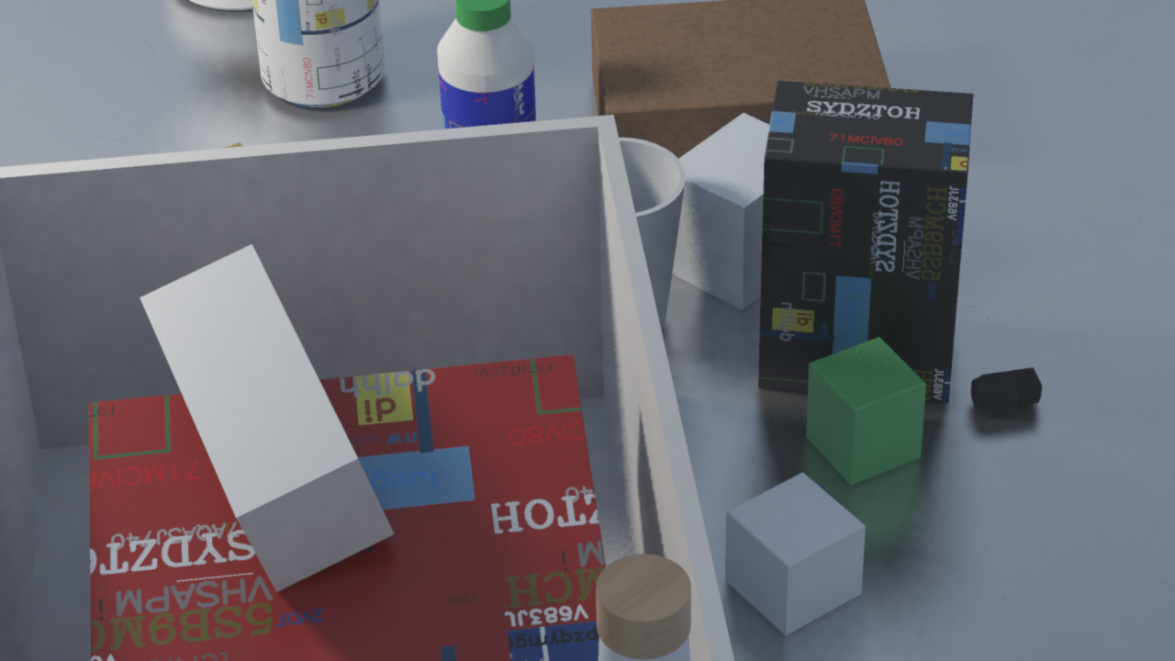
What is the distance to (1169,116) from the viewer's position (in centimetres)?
156.9

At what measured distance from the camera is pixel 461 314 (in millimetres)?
1340

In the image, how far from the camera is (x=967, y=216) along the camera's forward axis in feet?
4.92

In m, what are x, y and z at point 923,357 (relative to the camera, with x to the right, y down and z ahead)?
(0.168, 0.014, 1.362)

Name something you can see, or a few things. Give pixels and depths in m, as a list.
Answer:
- block (794,553): 1.234 m
- bottle (486,67): 1.477 m

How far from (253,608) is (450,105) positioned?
455 mm

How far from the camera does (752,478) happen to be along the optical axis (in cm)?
133.9

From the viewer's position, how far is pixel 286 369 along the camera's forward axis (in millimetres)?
1134

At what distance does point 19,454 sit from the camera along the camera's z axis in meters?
1.28

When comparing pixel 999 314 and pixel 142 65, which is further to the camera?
pixel 142 65

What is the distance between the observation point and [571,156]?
4.224 feet

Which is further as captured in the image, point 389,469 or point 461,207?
point 461,207

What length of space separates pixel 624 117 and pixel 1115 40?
1.073 ft

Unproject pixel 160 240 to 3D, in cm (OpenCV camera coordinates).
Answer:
(-20.2, -4.2, 129.0)

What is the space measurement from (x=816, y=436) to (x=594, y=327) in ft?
0.40

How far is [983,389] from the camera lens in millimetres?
1363

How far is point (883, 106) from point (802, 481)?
7.64 inches

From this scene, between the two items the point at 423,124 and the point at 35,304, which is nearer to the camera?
the point at 35,304
